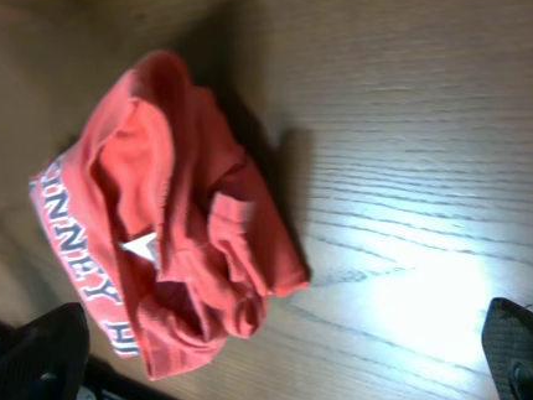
How far does the TCP still need to travel forward to reach the level of the white tag at pixel (139, 245), in cm? Answer in JSON. -> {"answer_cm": 14.5}
What's the along-axis gap between the gripper tips and the cloth at pixel (155, 176), in cm? Answer in JSON. -> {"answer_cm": 13.3}
The gripper must shift which way to line up with the cloth at pixel (155, 176), left or right? Answer in JSON. -> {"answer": "left"}
Where does the white tag at pixel (139, 245) sit laterally compared with the fingertips, in cm? Answer in JSON. Use signs: + is right. -> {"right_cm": -9.2}
